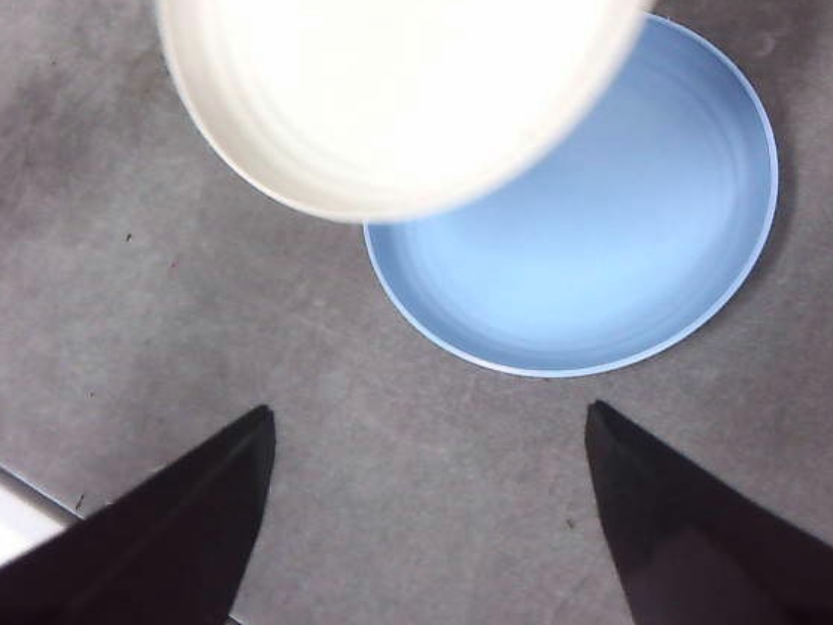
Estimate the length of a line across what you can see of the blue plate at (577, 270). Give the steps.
Real span ≈ 18.7 cm
Opposite edges: (440, 343), (762, 107)
Span in pixels = sqrt((762 - 440)^2 + (343 - 107)^2) = 399 px
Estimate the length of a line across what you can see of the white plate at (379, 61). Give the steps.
Real span ≈ 18.9 cm
Opposite edges: (169, 64), (617, 64)
Span in pixels = 617 - 169 = 448 px
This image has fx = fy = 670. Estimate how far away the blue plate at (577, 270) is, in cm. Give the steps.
Depth = focal length * real span / span in pixels = 670 * 18.7 / 399 = 31.4 cm
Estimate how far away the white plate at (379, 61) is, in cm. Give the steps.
Depth = focal length * real span / span in pixels = 670 * 18.9 / 448 = 28.3 cm
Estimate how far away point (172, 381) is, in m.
0.382
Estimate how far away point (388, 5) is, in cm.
27.9
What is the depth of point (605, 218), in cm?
33.7
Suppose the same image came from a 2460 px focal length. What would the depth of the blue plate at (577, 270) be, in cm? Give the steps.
Depth = focal length * real span / span in pixels = 2460 * 18.7 / 399 = 115.3 cm
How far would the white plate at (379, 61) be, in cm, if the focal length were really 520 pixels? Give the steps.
Depth = focal length * real span / span in pixels = 520 * 18.9 / 448 = 21.9 cm
